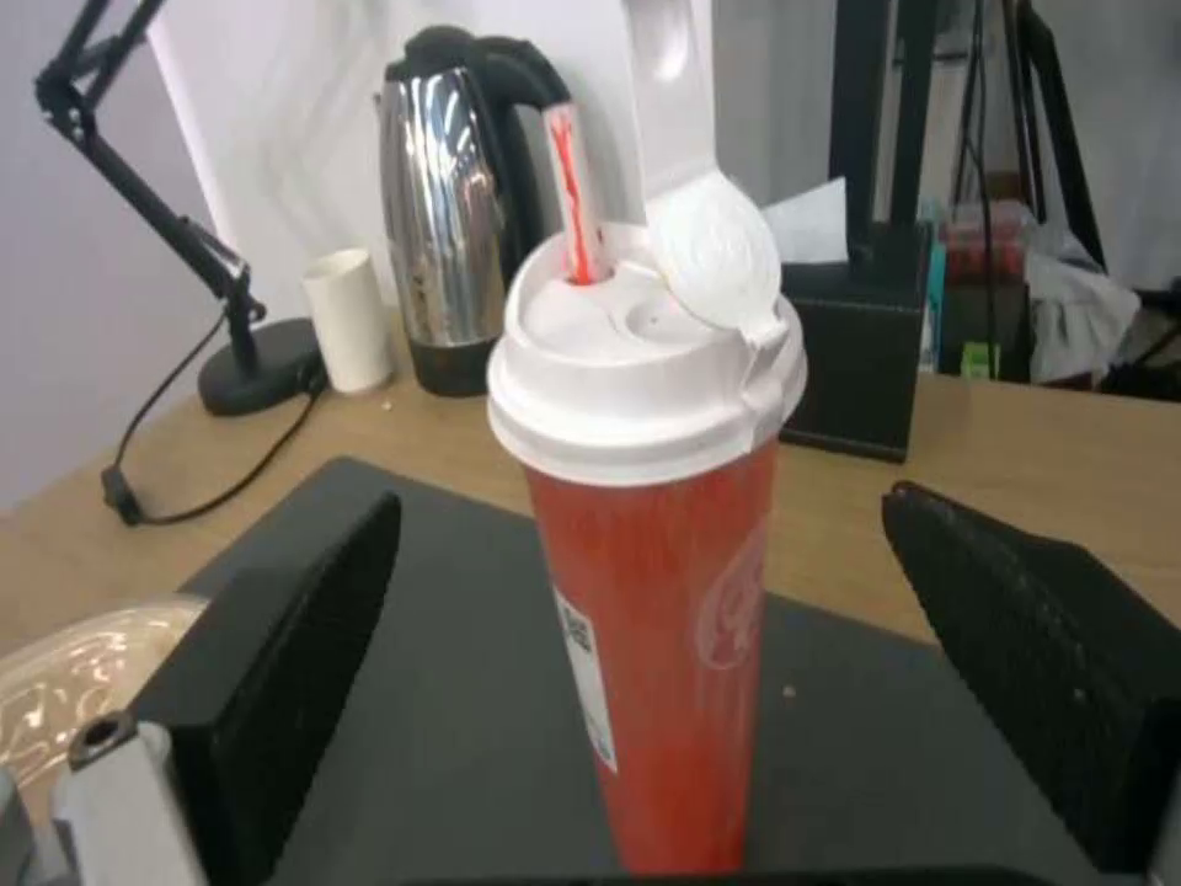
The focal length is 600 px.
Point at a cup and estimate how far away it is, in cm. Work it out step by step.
Location: (351, 318)
Edges: (315, 332), (386, 310)
Apparent span = √((386 − 315)² + (332 − 310)²) = 74 px
Actual span ≈ 6.9 cm
Depth = focal length × actual span ÷ apparent span = 600 × 6.9 ÷ 74 = 55.9 cm
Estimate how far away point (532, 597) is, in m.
0.38
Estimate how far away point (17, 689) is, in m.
0.29
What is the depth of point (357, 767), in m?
0.31
